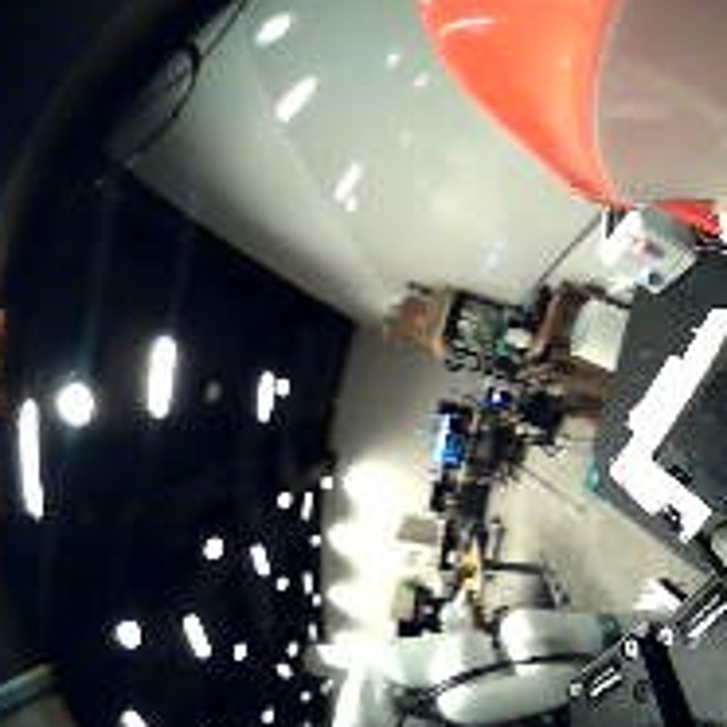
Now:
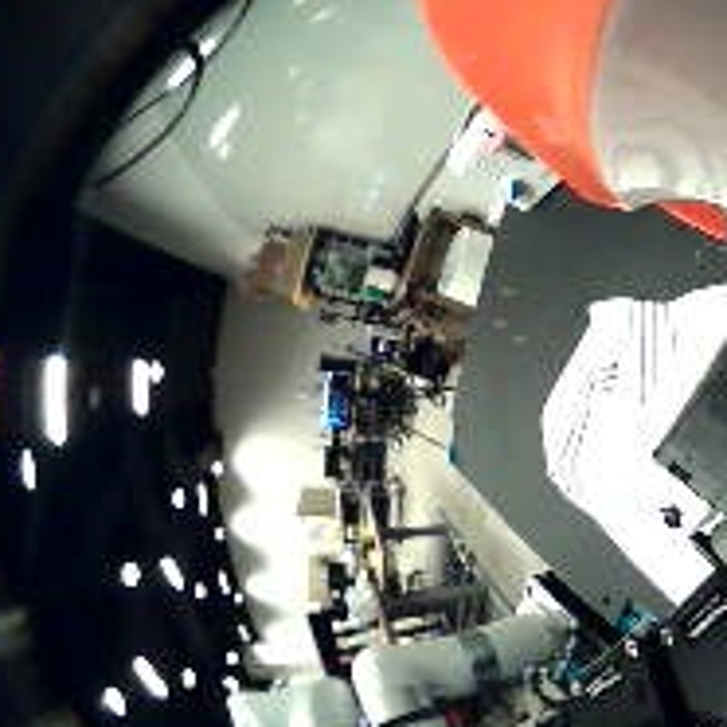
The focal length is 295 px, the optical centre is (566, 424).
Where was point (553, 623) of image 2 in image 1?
[667, 614]
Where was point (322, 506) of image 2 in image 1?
[421, 535]
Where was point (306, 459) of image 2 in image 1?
[415, 490]
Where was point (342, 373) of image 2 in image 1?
[456, 416]
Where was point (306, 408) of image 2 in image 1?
[424, 444]
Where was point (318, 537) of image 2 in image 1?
[411, 562]
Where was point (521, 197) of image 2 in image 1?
[654, 283]
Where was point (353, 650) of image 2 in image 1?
hidden
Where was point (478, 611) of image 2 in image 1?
hidden
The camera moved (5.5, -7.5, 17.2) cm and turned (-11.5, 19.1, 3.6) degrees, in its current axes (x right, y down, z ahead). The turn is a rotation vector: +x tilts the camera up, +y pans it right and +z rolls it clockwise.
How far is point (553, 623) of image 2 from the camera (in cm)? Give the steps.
Same point in image 1: (667, 614)
Lens distortion: too large to triangulate
Estimated depth ≈ 43.4 cm
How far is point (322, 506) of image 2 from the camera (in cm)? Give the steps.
Same point in image 1: (421, 535)
Lens distortion: too large to triangulate
Estimated depth ≈ 436.0 cm
